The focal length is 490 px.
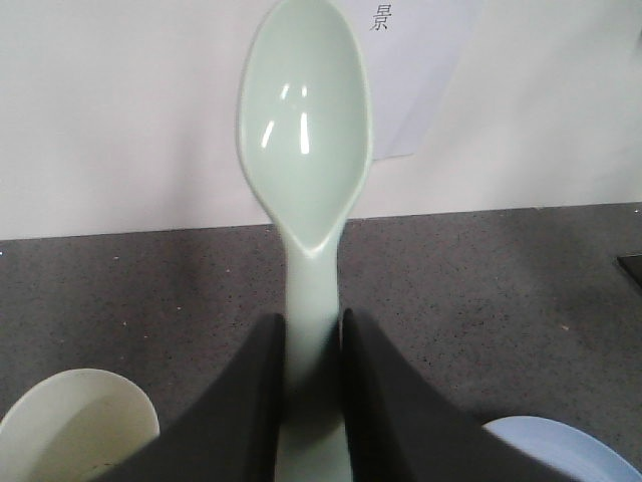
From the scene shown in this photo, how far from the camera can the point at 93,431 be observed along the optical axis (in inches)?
13.66

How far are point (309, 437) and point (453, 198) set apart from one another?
595 mm

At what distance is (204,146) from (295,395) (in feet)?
1.397

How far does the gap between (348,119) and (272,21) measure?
0.033 metres

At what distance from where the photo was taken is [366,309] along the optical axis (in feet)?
1.786

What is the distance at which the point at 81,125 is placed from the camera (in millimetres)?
450

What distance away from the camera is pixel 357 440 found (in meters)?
0.096

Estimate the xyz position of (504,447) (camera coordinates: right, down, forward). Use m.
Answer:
(0.025, 0.030, 0.066)

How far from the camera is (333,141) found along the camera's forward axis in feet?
0.421

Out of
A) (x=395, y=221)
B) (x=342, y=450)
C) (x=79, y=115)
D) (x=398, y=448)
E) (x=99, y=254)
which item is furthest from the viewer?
(x=395, y=221)

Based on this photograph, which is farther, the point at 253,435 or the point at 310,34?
the point at 310,34

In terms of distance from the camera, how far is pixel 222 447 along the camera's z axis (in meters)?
0.065

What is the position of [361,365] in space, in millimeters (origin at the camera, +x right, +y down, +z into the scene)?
(9, 27, 91)

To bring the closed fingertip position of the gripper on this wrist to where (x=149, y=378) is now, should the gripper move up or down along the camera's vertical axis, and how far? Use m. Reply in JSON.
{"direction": "down", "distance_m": 0.112}

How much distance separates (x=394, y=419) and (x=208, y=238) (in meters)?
0.518

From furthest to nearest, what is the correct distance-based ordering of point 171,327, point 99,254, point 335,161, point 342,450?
point 99,254, point 171,327, point 335,161, point 342,450

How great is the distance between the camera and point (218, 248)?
1.854 ft

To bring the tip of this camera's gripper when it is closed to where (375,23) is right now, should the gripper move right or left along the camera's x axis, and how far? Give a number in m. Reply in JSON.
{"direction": "right", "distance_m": 0.053}

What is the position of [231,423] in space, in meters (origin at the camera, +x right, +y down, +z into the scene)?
(-0.012, 0.029, 0.072)

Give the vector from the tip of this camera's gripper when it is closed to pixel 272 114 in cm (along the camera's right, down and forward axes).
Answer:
(-1.1, -5.7, 0.8)

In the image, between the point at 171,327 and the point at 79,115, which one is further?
the point at 171,327

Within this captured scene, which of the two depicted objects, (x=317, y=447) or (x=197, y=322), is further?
(x=197, y=322)

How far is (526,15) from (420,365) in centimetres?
36.1

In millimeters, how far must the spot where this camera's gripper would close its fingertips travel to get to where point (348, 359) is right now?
20

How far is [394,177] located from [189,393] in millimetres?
338

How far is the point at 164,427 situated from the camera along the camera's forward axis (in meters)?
0.420

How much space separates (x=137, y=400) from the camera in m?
0.308
